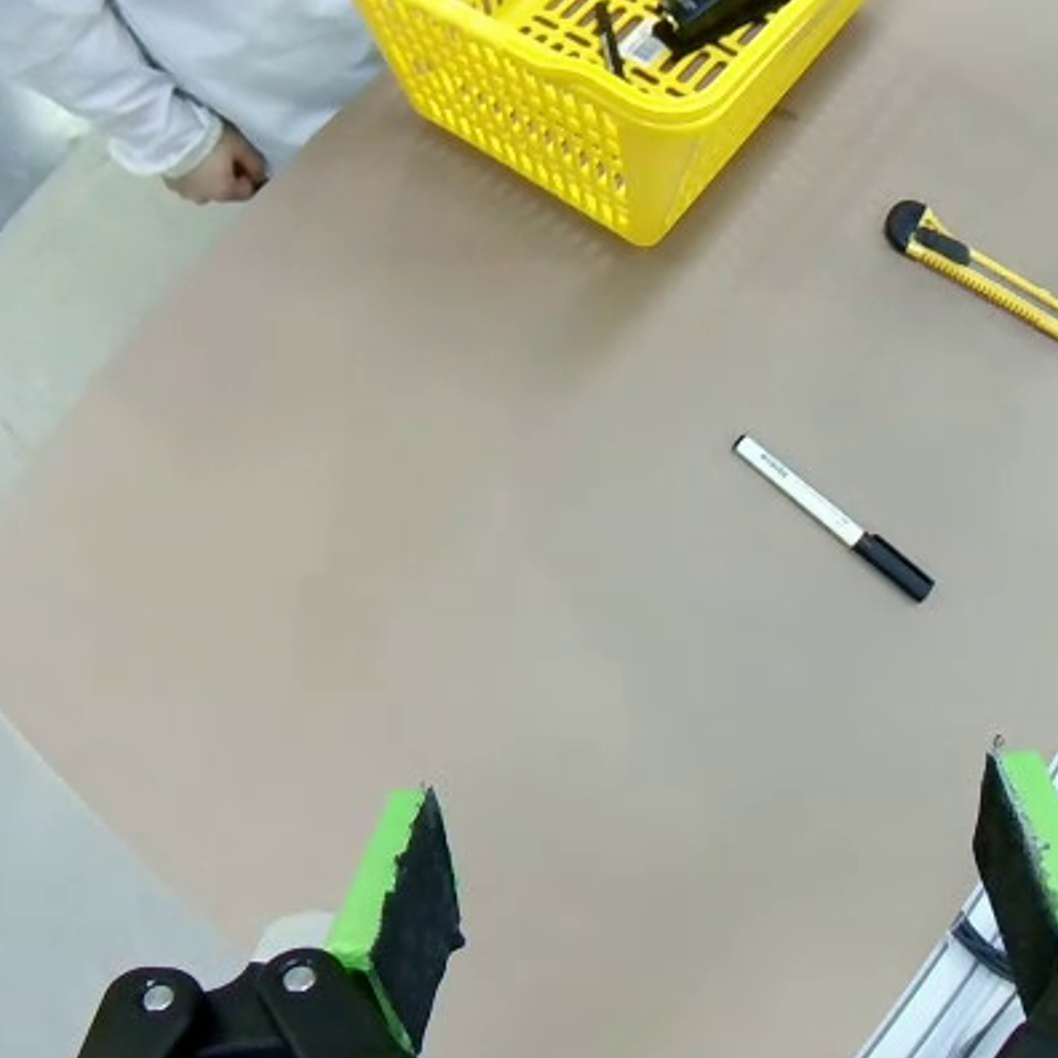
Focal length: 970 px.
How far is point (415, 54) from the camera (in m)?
0.479
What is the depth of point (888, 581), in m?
0.526
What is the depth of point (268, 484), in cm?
52.4
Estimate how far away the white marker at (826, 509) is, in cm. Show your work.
Real size ≈ 13.6 cm
Opposite edges: (740, 439), (928, 593)
Size in pixels = √((928 - 740)² + (593 - 439)²) = 243 px
Distance = focal length · real size / size in pixels = 970 · 13.6 / 243 = 54.3 cm
